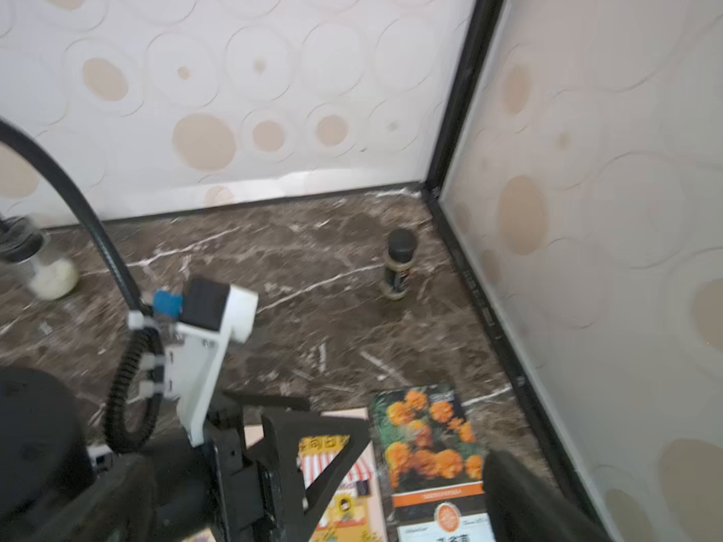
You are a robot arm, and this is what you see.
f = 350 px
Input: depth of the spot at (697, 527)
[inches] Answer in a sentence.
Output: The distance from the camera to the spot at (697, 527) is 13.9 in.
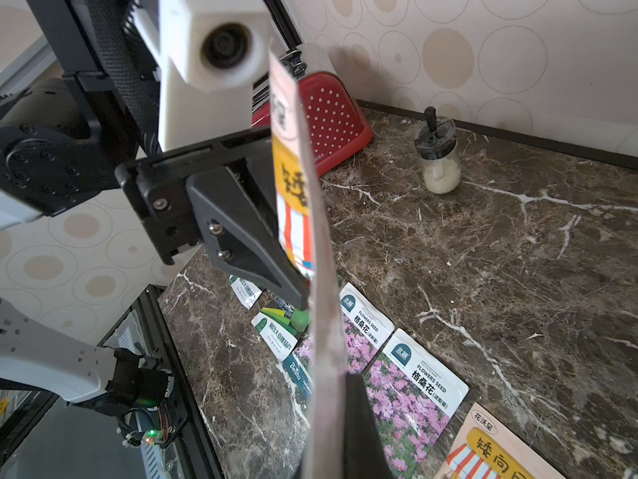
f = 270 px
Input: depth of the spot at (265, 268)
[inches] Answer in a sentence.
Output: The distance from the camera to the spot at (265, 268) is 6.1 in.
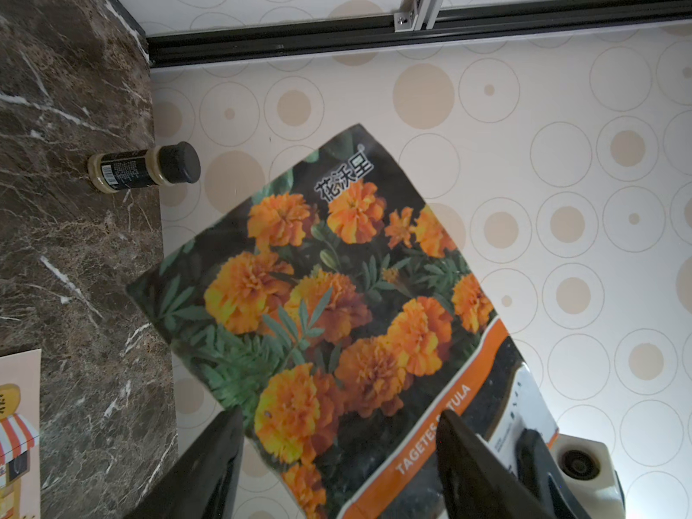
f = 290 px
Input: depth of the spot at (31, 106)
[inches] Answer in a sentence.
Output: The distance from the camera to the spot at (31, 106) is 9.6 in.
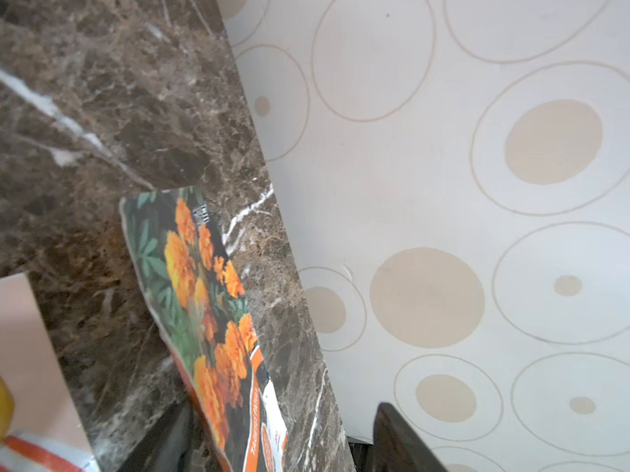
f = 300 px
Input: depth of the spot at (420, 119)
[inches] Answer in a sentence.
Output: The distance from the camera to the spot at (420, 119) is 11.1 in.
